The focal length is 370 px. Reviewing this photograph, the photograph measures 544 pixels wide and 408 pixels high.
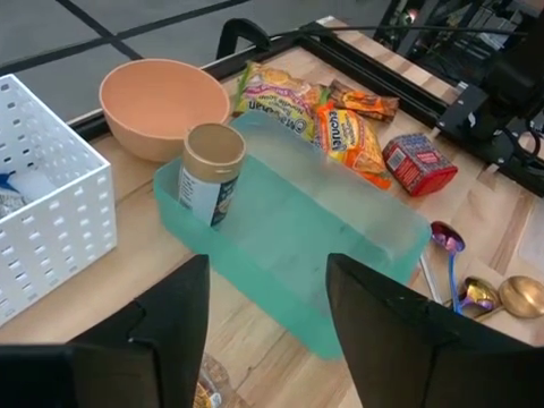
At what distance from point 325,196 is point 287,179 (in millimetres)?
56

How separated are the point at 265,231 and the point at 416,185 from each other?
0.764 feet

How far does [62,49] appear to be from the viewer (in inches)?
76.04

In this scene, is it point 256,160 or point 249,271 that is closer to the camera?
point 249,271

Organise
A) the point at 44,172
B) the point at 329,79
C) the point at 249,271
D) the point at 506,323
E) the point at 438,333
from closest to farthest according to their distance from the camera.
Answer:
the point at 438,333 → the point at 249,271 → the point at 44,172 → the point at 506,323 → the point at 329,79

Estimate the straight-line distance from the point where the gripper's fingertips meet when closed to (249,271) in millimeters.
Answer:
235

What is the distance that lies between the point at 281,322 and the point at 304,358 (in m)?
0.04

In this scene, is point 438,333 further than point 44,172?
No

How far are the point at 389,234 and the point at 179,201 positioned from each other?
0.26m

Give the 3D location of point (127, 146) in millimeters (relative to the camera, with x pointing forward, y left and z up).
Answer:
(404, 164, 65)

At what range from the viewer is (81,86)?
70.37 inches

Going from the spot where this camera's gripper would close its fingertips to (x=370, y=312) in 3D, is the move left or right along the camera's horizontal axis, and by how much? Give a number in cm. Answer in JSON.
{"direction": "right", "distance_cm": 2.1}

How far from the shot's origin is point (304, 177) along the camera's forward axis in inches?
19.97

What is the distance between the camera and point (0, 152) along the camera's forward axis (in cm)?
34.2

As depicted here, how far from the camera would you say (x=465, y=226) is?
0.54 m

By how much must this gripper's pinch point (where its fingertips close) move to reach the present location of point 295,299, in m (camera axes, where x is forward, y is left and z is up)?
(0.210, -0.019, -0.063)

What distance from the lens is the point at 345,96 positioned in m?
0.66

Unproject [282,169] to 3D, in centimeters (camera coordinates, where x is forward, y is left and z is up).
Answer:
(50.6, -1.4, 4.7)

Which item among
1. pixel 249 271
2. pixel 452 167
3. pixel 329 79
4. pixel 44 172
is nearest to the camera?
pixel 249 271

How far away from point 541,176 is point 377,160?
0.30 meters

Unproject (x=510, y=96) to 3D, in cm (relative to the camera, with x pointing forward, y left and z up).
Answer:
(57.1, -35.0, 15.8)

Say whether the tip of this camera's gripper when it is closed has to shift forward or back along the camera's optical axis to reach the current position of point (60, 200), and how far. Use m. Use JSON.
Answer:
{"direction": "forward", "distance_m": 0.147}

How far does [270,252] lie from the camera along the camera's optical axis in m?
0.42

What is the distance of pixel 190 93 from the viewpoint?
477 millimetres

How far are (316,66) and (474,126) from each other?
11.51 inches

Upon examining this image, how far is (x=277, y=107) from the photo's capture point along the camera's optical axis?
20.56 inches
